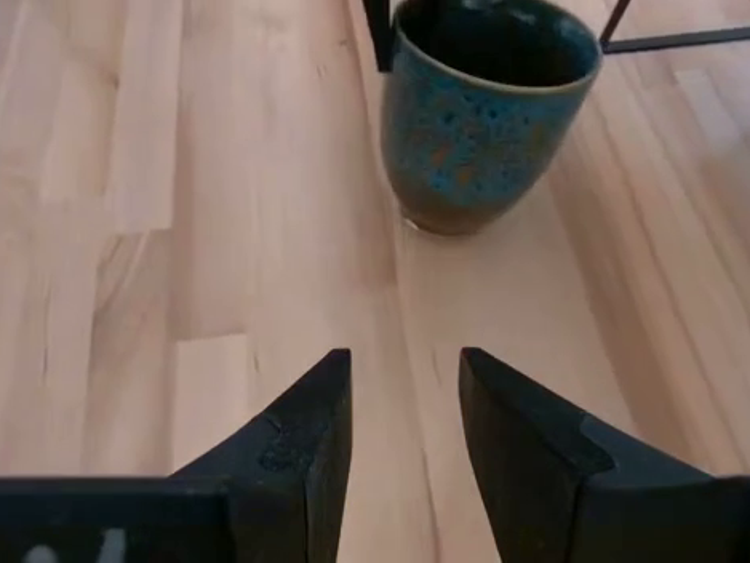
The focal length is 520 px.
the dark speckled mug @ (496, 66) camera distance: 281 mm
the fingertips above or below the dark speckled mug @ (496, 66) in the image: Below
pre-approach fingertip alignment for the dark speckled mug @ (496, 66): Right by 61 mm; up by 65 mm
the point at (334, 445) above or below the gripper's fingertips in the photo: Below
